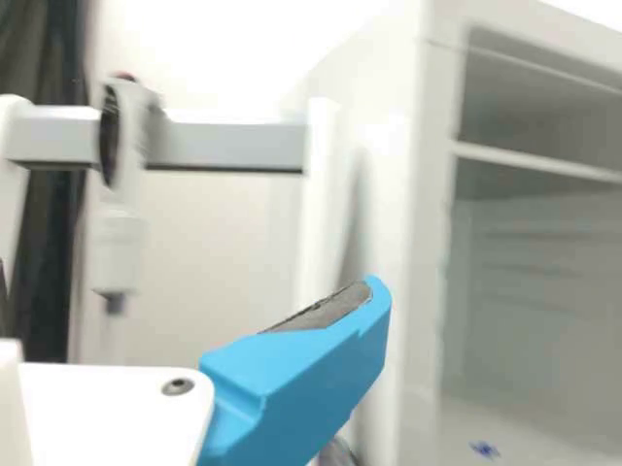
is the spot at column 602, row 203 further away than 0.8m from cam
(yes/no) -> No
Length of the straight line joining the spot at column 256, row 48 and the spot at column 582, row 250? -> 0.981m
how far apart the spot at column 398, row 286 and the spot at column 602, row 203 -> 0.321m
